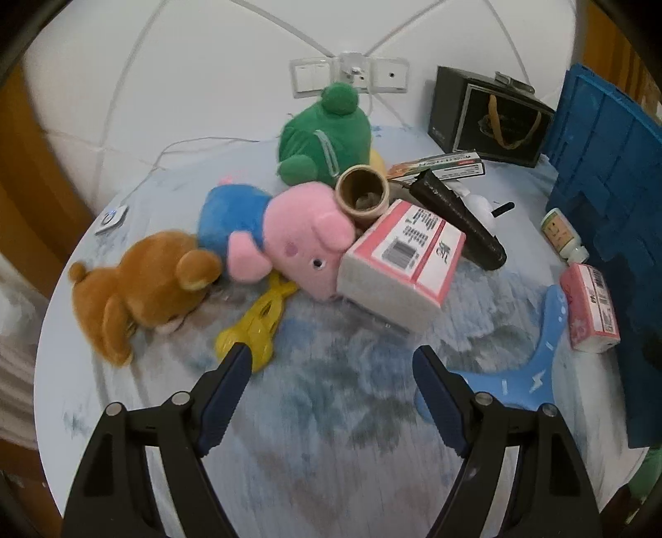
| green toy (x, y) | (322, 137) |
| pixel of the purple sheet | purple sheet not found |
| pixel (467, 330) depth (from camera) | 237mm |
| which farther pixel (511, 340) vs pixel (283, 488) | pixel (511, 340) |
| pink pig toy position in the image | (298, 236) |
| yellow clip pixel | (256, 326) |
